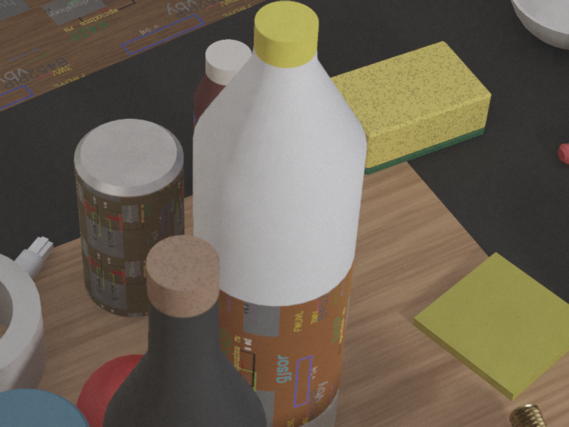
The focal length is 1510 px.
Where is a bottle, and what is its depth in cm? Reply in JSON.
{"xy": [282, 217], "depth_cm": 73.8}
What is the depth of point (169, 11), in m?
2.650
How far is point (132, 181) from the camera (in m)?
0.890
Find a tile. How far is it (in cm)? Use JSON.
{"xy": [499, 325], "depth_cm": 97.6}
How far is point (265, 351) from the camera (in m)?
0.816
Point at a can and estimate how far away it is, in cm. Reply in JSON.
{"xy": [126, 208], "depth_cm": 89.5}
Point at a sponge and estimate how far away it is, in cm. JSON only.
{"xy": [415, 104], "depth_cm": 106.6}
